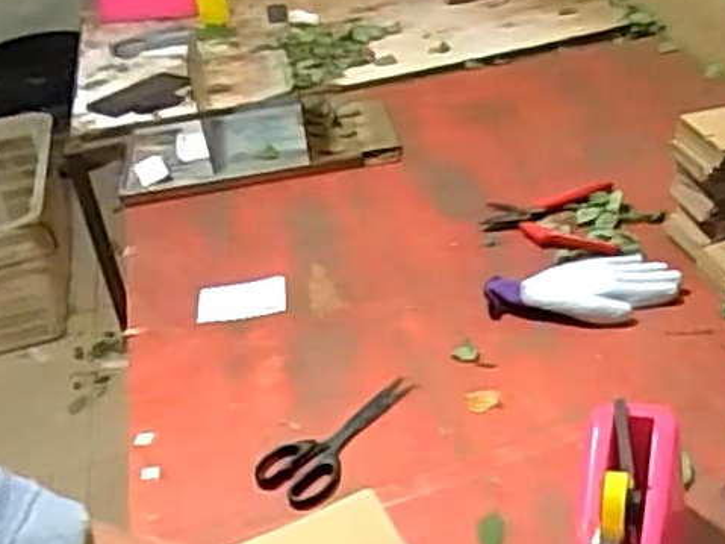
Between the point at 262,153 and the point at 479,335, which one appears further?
the point at 262,153

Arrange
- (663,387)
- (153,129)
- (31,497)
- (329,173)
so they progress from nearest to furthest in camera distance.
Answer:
(31,497) → (663,387) → (329,173) → (153,129)

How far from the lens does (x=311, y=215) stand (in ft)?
4.145

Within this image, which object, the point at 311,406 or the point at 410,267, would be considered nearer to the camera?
the point at 311,406

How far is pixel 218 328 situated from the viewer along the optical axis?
107.8 cm

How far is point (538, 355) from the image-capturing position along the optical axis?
954 mm

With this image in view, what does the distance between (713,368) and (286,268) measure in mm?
501

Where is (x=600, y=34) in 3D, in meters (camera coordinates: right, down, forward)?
(0.431, -0.432, 1.658)

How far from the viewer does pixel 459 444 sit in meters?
0.873

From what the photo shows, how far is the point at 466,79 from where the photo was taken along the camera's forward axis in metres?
1.547

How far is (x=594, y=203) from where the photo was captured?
3.791 feet

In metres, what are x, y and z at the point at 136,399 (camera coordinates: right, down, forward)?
(-0.218, 0.123, 0.986)

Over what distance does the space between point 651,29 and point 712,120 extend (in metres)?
0.666

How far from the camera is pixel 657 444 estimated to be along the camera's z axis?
0.702 metres

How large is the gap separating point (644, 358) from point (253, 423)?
38.7 centimetres

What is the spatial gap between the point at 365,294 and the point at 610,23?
0.879 metres

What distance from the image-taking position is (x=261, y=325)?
107.3cm

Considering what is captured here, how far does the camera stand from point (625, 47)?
5.229 ft

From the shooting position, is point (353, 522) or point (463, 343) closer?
point (353, 522)

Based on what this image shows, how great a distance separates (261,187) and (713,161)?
0.620 meters

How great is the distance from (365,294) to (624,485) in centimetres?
47.5

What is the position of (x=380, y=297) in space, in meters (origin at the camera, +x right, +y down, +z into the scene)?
(0.023, 0.028, 1.085)

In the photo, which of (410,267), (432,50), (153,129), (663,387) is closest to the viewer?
(663,387)
